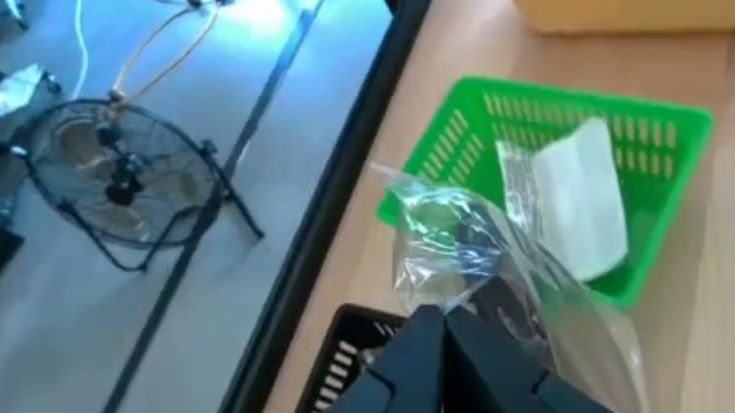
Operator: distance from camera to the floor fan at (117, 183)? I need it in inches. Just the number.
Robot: 62.1
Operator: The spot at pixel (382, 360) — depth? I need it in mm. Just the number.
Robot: 77
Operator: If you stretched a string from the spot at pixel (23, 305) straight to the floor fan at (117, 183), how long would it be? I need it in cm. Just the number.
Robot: 101.5
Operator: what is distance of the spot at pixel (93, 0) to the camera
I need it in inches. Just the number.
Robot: 141.0
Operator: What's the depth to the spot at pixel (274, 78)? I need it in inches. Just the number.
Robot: 85.6
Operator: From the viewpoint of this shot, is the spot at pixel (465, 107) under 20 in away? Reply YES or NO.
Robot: YES
